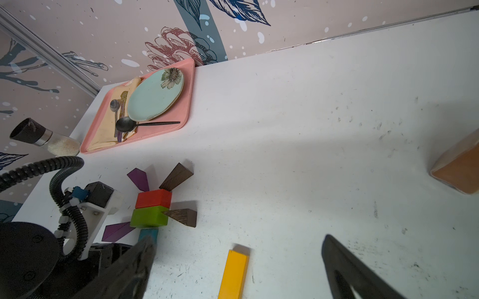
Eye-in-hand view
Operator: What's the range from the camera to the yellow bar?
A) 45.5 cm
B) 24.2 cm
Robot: B)
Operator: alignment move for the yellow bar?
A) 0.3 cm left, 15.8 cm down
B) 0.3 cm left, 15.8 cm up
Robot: A)
